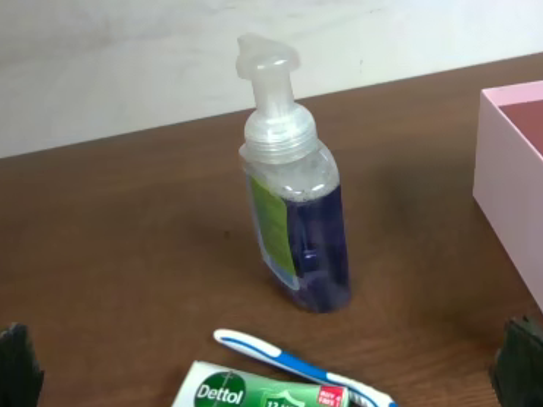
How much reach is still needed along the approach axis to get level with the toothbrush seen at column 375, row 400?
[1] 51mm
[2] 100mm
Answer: 2
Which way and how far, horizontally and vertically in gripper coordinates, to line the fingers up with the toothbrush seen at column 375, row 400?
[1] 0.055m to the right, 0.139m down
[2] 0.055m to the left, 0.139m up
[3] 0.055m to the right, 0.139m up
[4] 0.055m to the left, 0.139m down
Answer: 1
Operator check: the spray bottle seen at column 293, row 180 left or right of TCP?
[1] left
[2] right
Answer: 2
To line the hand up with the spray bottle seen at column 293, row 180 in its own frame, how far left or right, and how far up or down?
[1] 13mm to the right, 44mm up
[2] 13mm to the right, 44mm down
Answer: 2
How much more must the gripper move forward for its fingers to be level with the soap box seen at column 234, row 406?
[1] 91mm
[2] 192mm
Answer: 1
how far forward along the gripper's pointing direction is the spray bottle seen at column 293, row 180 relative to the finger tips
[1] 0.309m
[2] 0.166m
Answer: 2
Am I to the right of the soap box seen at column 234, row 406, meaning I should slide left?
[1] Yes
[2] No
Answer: 1
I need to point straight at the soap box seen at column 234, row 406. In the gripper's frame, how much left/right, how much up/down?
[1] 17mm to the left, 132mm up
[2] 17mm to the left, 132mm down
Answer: 2
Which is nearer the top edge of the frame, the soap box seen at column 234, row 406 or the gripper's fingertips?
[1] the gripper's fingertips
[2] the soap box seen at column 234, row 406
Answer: 1
